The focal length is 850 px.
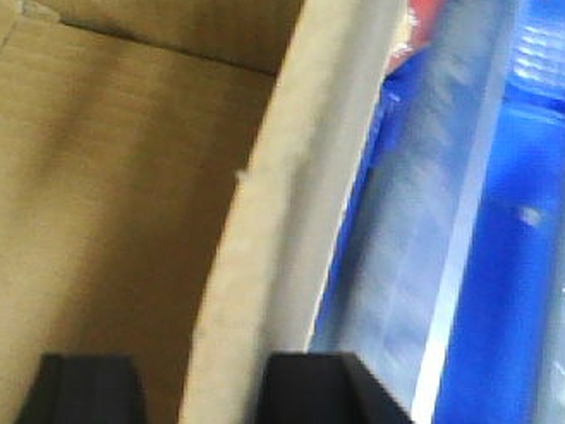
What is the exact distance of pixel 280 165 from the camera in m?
0.100

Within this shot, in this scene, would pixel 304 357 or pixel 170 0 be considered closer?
pixel 304 357

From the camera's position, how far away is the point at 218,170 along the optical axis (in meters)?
0.320

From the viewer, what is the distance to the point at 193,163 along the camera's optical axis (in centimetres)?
32.1

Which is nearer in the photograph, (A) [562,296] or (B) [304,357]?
(B) [304,357]

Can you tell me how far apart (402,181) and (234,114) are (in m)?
0.091

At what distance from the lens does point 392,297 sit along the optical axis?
354 mm

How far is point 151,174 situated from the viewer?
1.046ft

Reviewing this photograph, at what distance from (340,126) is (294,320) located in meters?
0.030

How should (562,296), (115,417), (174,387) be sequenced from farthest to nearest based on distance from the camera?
(562,296), (174,387), (115,417)

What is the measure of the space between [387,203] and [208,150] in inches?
3.66

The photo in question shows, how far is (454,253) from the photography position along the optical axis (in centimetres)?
37.0

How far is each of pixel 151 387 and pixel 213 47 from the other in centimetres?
13.6

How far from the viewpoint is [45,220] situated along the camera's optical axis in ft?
1.012

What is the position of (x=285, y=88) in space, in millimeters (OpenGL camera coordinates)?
(0, 15, -106)

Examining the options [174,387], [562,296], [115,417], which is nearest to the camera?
[115,417]

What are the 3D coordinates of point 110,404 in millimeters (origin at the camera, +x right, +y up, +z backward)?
(-19, -22, -96)

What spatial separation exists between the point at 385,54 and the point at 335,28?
0.058m

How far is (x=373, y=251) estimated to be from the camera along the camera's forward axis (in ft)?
1.198

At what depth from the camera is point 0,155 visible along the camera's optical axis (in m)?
0.320

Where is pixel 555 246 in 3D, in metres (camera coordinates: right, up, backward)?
(0.120, -0.015, -0.394)

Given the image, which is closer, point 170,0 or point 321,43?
point 321,43
